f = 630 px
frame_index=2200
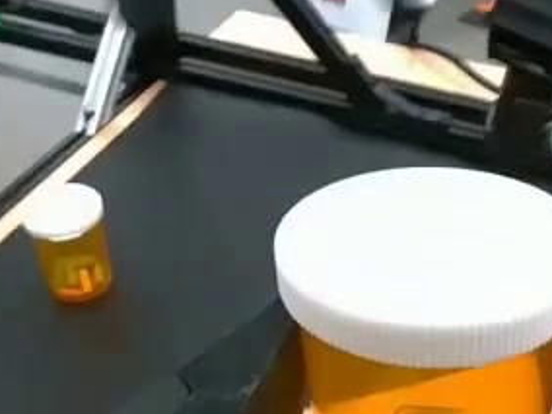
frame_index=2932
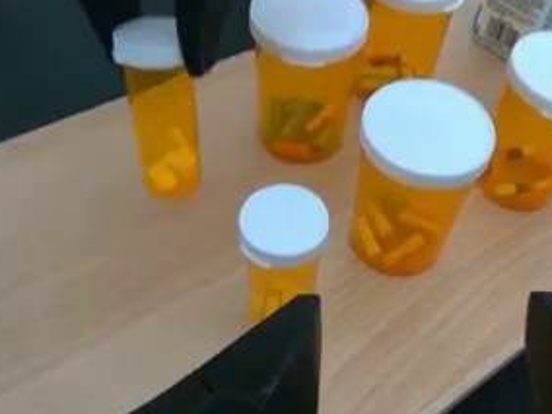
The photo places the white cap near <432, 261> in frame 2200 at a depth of 0.088 meters.
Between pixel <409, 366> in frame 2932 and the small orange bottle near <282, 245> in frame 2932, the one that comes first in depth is the small orange bottle near <282, 245> in frame 2932.
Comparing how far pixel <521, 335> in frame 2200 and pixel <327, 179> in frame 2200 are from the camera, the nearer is pixel <521, 335> in frame 2200.
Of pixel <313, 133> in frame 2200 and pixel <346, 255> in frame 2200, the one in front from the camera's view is pixel <346, 255> in frame 2200.
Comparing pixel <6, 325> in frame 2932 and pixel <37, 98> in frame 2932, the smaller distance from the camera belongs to pixel <6, 325> in frame 2932.
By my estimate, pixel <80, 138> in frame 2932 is 0.288 meters from the camera.
